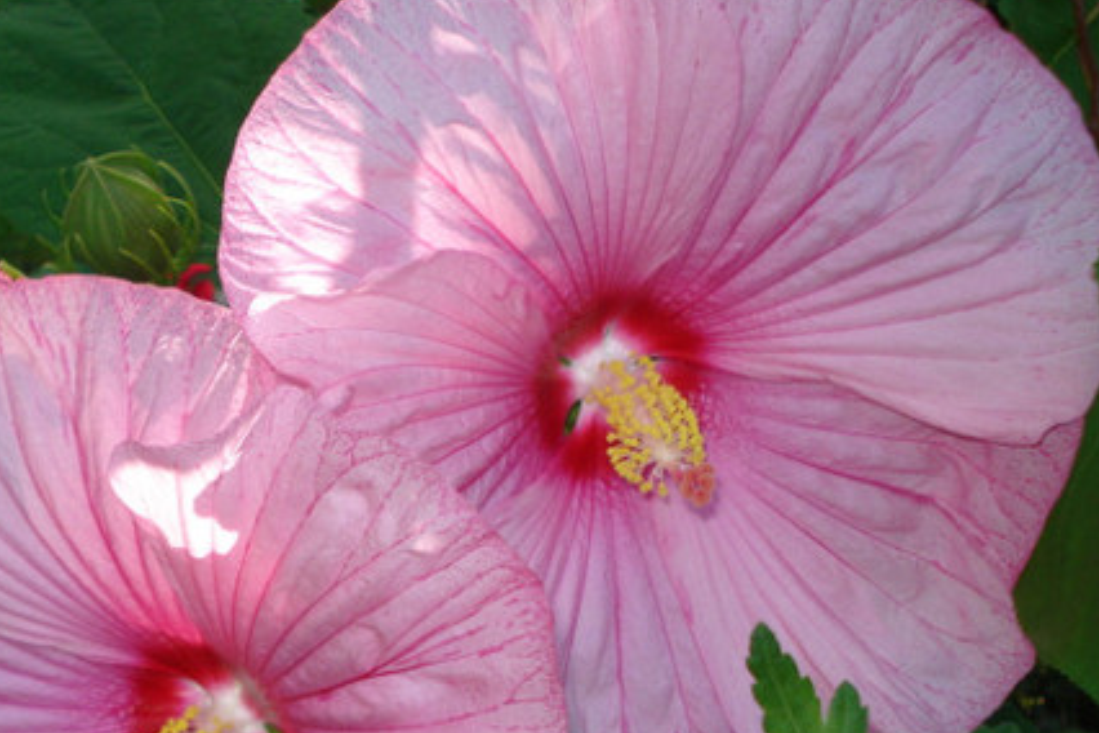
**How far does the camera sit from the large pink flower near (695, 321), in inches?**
25 in.

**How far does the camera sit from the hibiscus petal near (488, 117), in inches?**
23 in.

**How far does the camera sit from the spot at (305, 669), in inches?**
23 in.

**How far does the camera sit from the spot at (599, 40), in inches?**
23 in.

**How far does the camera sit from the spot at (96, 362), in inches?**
22 in.

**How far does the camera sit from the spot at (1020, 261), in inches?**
23 in.

